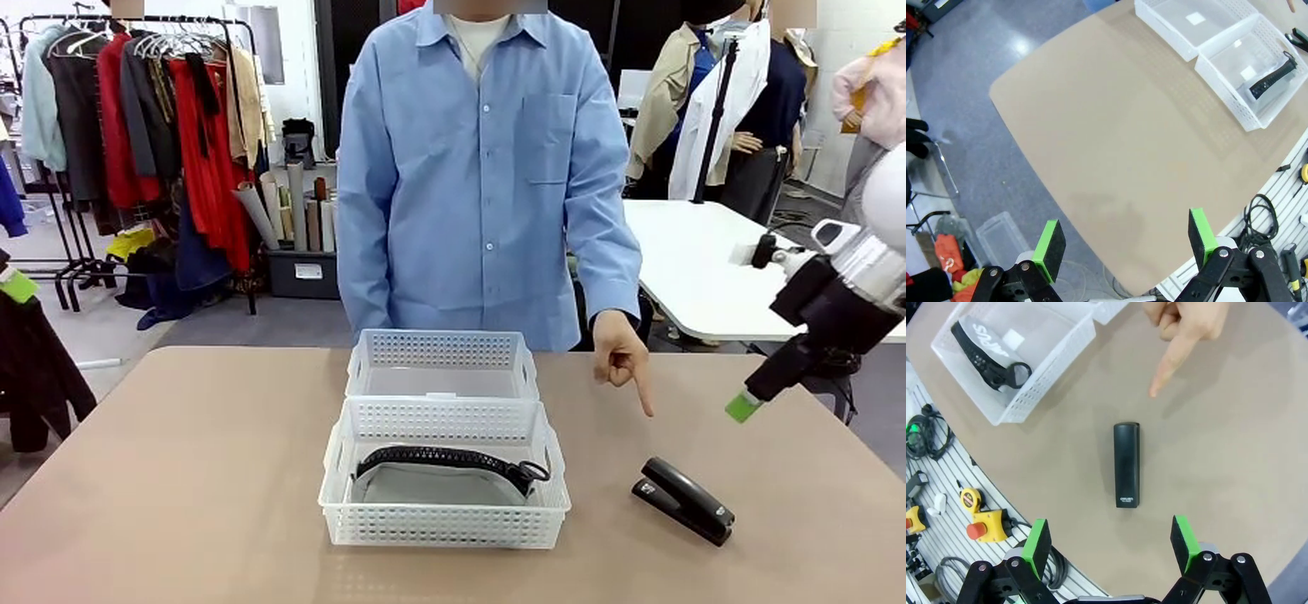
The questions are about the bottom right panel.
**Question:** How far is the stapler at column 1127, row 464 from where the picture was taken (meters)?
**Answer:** 0.287 meters

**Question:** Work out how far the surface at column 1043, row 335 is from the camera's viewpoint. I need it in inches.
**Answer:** 14.0 inches

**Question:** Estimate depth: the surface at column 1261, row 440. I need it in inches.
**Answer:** 11.6 inches

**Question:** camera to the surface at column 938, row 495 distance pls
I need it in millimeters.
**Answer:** 537 millimeters

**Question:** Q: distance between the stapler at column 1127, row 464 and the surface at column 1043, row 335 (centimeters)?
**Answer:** 27.3 centimeters

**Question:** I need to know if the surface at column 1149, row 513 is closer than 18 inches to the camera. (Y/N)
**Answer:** Y

